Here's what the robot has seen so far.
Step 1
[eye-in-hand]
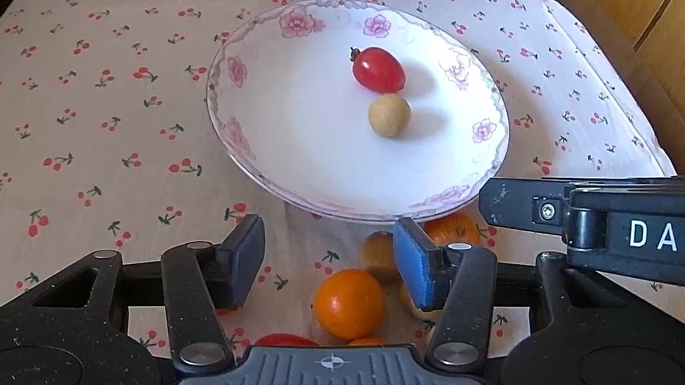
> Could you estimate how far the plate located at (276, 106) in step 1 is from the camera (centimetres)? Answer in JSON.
{"estimate_cm": 26.8}
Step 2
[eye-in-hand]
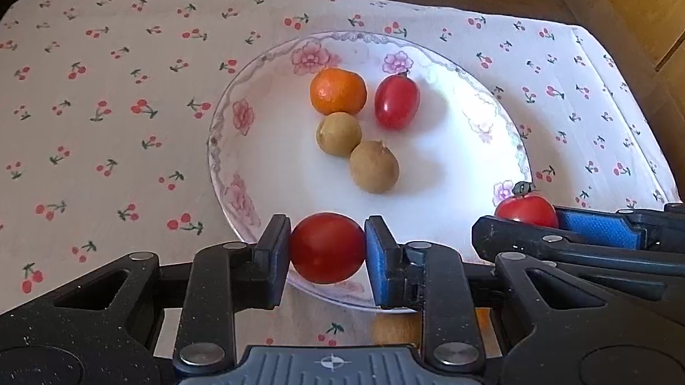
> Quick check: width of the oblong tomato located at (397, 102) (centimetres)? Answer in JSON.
{"estimate_cm": 2.9}
